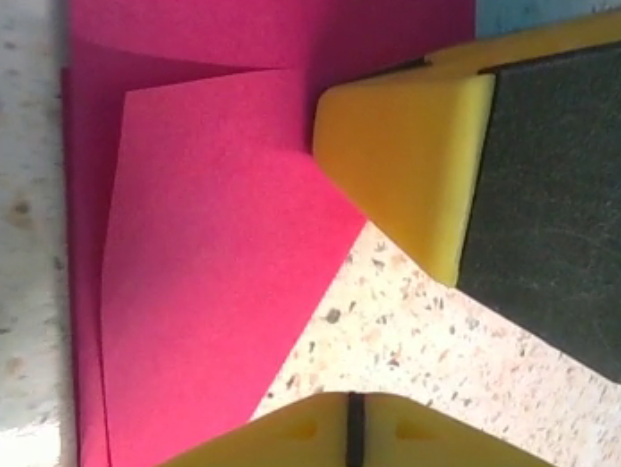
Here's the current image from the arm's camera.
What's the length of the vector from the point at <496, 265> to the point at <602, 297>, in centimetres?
1.7cm

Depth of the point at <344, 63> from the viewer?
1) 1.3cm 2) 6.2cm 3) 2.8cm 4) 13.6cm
4) 13.6cm

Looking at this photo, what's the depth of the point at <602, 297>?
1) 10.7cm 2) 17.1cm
1) 10.7cm

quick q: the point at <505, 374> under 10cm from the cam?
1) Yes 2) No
2) No

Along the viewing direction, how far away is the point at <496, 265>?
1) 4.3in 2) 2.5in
1) 4.3in

